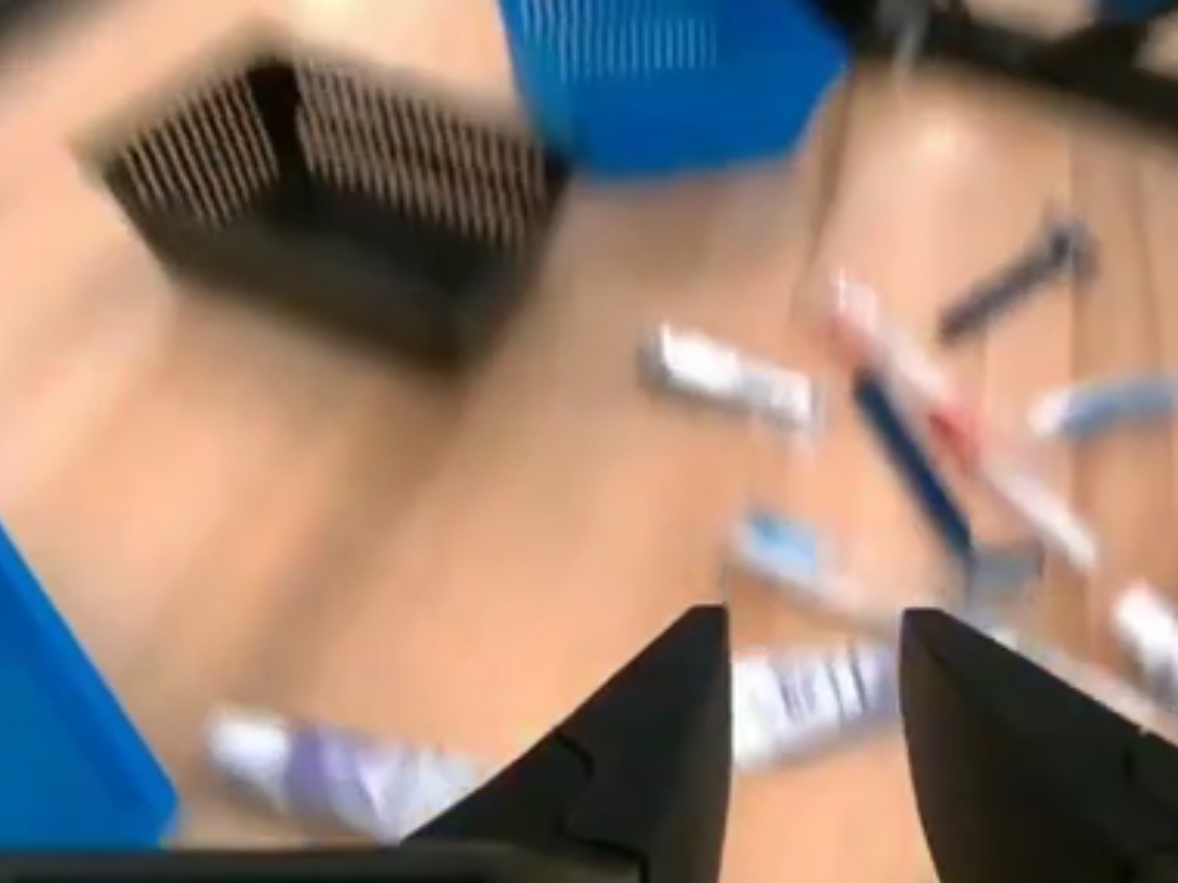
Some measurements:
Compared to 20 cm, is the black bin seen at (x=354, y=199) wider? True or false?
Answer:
False.
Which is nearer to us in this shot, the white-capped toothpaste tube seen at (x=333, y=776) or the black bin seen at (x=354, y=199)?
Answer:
white-capped toothpaste tube
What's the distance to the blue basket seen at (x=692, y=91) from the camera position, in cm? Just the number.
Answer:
46.1
